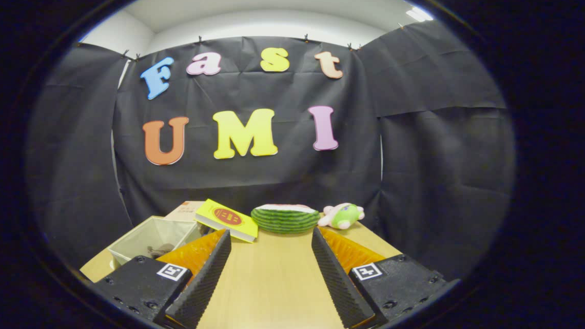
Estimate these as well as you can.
### The striped green watermelon toy near (285, 217) — how long is it? [inches]
Along its longest axis, the striped green watermelon toy near (285, 217) measures 11 inches.

### Could you work out the distance between the yellow book near (226, 219) and the bare light wooden tabletop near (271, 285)? [inches]
Taking depth into account, the yellow book and the bare light wooden tabletop are 14 inches apart.

### Which is closest to the camera between the striped green watermelon toy near (285, 217) and the bare light wooden tabletop?
Comparing how far the striped green watermelon toy near (285, 217) and the bare light wooden tabletop are from the camera, the nearer is the bare light wooden tabletop.

### Please compute the straight-line distance between the small green-and-pink plush toy near (344, 215) and the striped green watermelon toy near (285, 217). [inches]
The real-world distance between the small green-and-pink plush toy near (344, 215) and the striped green watermelon toy near (285, 217) is approximately 10 inches.

